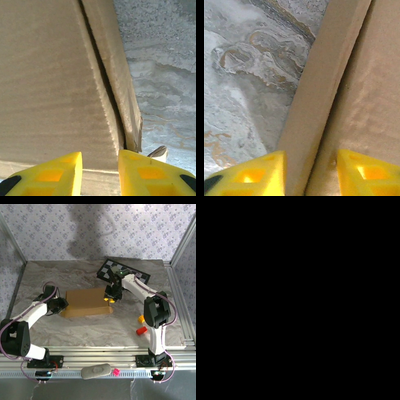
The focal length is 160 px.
Prompt: What's the depth to the spot at pixel column 262, row 166?
Response: 71 millimeters

Prompt: the depth at the spot at pixel column 370, row 165?
Response: 68 millimeters

Prompt: Tell me the distance from the camera to the spot at pixel column 287, row 71.
Response: 137 millimeters

Prompt: What distance is the spot at pixel column 347, row 157 from the camera at?
Response: 77 millimeters

Prompt: Guess how far the spot at pixel column 286, row 33 is from the lens.
Response: 131 millimeters

Prompt: What's the z-distance of the spot at pixel column 273, row 129 from the camera?
Response: 141 millimeters

Prompt: In this picture, how far from the camera is the spot at pixel column 333, row 60?
Response: 98 millimeters

